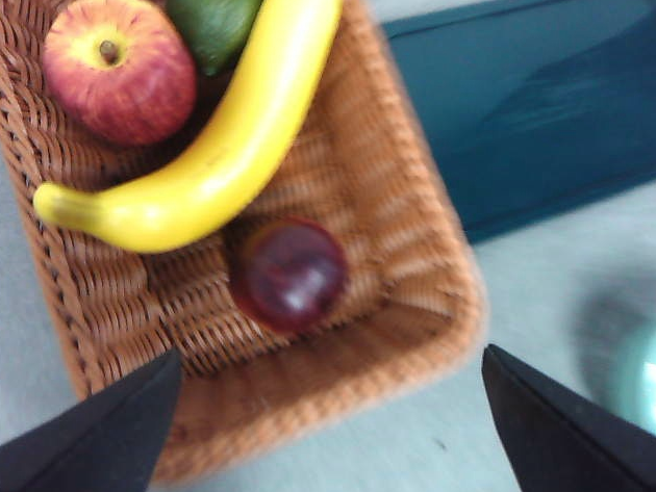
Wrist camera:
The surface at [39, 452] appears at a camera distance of 77 mm.
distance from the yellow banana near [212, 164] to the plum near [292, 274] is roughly 71 mm
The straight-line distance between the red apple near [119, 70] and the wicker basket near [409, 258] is 175 mm.
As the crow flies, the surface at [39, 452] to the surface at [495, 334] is 277 mm.
